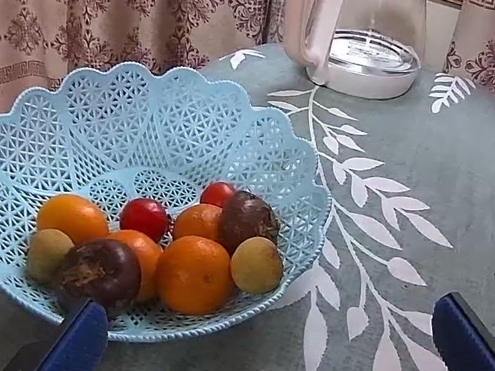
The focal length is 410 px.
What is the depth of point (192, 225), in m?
0.22
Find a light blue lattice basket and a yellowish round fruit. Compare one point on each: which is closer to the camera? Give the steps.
Light blue lattice basket: pixel (124, 133), depth ≈ 29.3 cm
Yellowish round fruit: pixel (257, 267), depth ≈ 18.9 cm
Compare the depths: 18.9 < 29.3
Closer: yellowish round fruit
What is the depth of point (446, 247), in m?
0.28
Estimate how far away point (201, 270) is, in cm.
18.6
